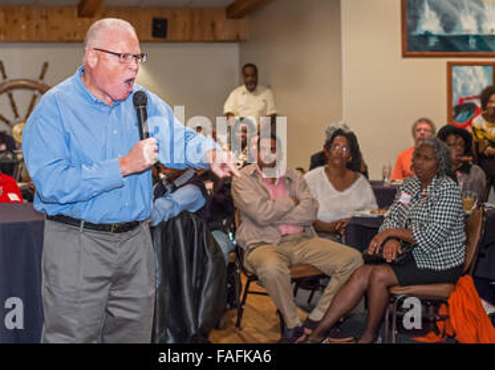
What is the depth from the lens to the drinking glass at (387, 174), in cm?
598.4
